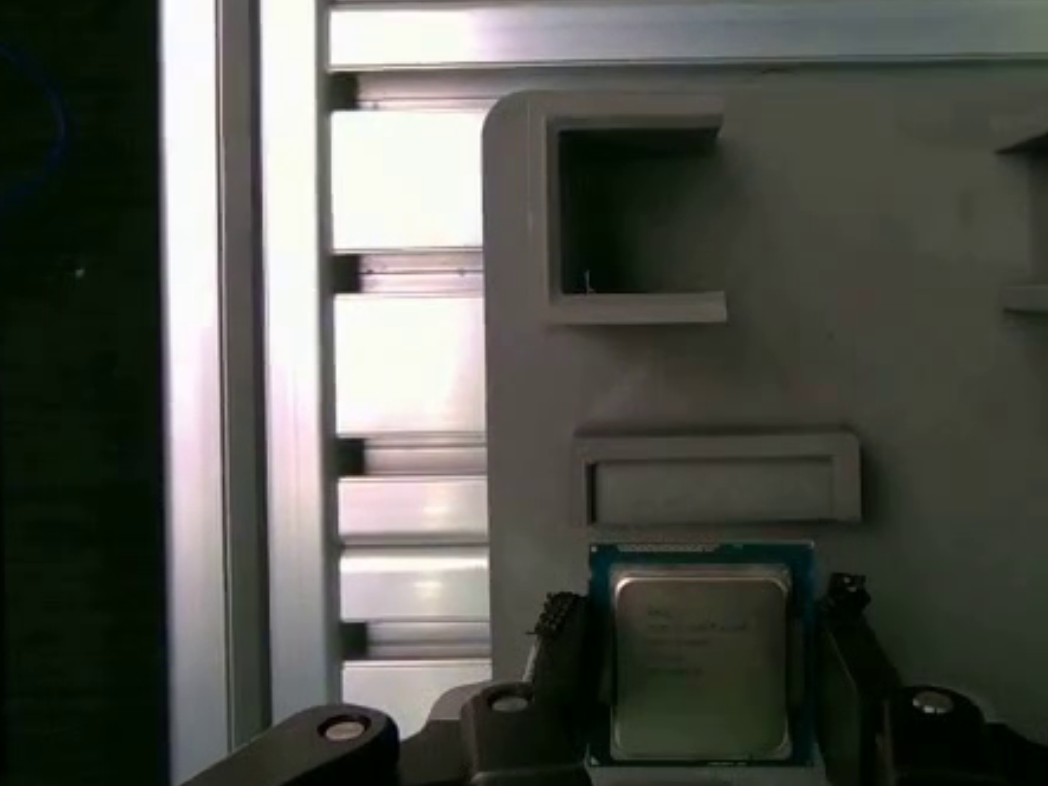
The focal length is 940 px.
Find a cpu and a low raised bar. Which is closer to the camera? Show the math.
Cpu: at (701, 664), depth ≈ 15.2 cm
Low raised bar: at (720, 481), depth ≈ 18.8 cm
Comparison: 15.2 < 18.8
Closer to the camera: cpu
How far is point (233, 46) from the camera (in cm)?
20.7
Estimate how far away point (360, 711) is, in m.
0.111
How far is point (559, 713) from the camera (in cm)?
11.3
